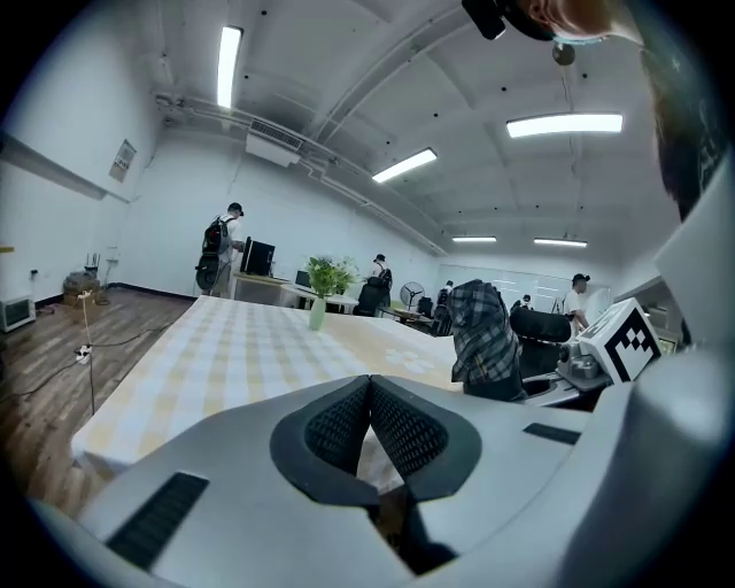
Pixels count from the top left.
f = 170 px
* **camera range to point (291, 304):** 2720 mm
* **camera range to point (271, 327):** 515 mm
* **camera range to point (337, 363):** 415 mm
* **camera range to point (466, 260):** 4423 mm
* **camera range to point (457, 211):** 3830 mm
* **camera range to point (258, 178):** 2266 mm
